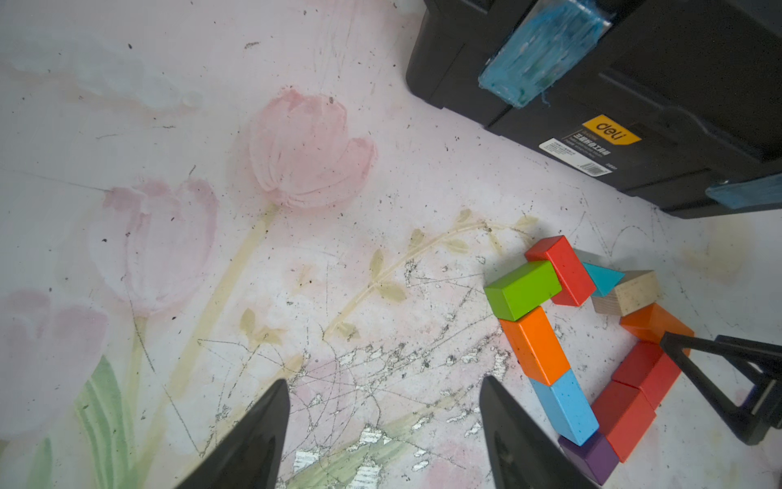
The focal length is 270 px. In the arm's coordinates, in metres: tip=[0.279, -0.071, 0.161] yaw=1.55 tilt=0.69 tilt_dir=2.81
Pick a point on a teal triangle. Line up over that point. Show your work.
Teal triangle: at (607, 277)
Spot straight below the gripper: (343, 334)
Offset right in the image ≈ 0.257 m
Offset up in the image ≈ 0.046 m
Image right, in the arm's axes = (cos(yaw), sin(yaw)) = (cos(1.55), sin(1.55)) = (0.021, 1.000)
Image up, in the arm's axes = (-sin(yaw), cos(yaw)) = (-1.000, 0.021)
Move = offset right × image right + offset up × image up = 0.257 × (0.021, 1.000) + 0.046 × (-1.000, 0.021) = (-0.041, 0.258) m
Goal = tip + move = (0.279, -0.071) + (-0.041, 0.258) = (0.238, 0.187) m
Distance to move = √((-0.041)² + 0.258²) = 0.261 m
Lined up already (within 0.02 m)? 0.261 ≥ 0.02, so no
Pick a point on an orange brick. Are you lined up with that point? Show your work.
Orange brick: at (530, 335)
Spot straight below the gripper: (343, 334)
Offset right in the image ≈ 0.163 m
Offset up in the image ≈ -0.002 m
Image right, in the arm's axes = (cos(yaw), sin(yaw)) = (cos(1.55), sin(1.55)) = (0.021, 1.000)
Image up, in the arm's axes = (-sin(yaw), cos(yaw)) = (-1.000, 0.021)
Move = offset right × image right + offset up × image up = 0.163 × (0.021, 1.000) + (-0.002) × (-1.000, 0.021) = (0.005, 0.163) m
Goal = tip + move = (0.279, -0.071) + (0.005, 0.163) = (0.284, 0.092) m
Distance to move = √(0.005² + 0.163²) = 0.163 m
Lined up (within 0.02 m)? 0.163 ≥ 0.02, so no
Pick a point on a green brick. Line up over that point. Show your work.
Green brick: at (519, 291)
Spot straight below the gripper: (343, 334)
Offset right in the image ≈ 0.154 m
Offset up in the image ≈ 0.034 m
Image right, in the arm's axes = (cos(yaw), sin(yaw)) = (cos(1.55), sin(1.55)) = (0.021, 1.000)
Image up, in the arm's axes = (-sin(yaw), cos(yaw)) = (-1.000, 0.021)
Move = offset right × image right + offset up × image up = 0.154 × (0.021, 1.000) + 0.034 × (-1.000, 0.021) = (-0.031, 0.155) m
Goal = tip + move = (0.279, -0.071) + (-0.031, 0.155) = (0.248, 0.084) m
Distance to move = √((-0.031)² + 0.155²) = 0.158 m
Lined up already (within 0.02 m)? 0.158 ≥ 0.02, so no
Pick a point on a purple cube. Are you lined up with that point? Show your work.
Purple cube: at (596, 459)
Spot straight below the gripper: (343, 334)
Offset right in the image ≈ 0.222 m
Offset up in the image ≈ -0.103 m
Image right, in the arm's axes = (cos(yaw), sin(yaw)) = (cos(1.55), sin(1.55)) = (0.021, 1.000)
Image up, in the arm's axes = (-sin(yaw), cos(yaw)) = (-1.000, 0.021)
Move = offset right × image right + offset up × image up = 0.222 × (0.021, 1.000) + (-0.103) × (-1.000, 0.021) = (0.108, 0.220) m
Goal = tip + move = (0.279, -0.071) + (0.108, 0.220) = (0.387, 0.149) m
Distance to move = √(0.108² + 0.220²) = 0.245 m
Lined up (within 0.02 m)? 0.245 ≥ 0.02, so no
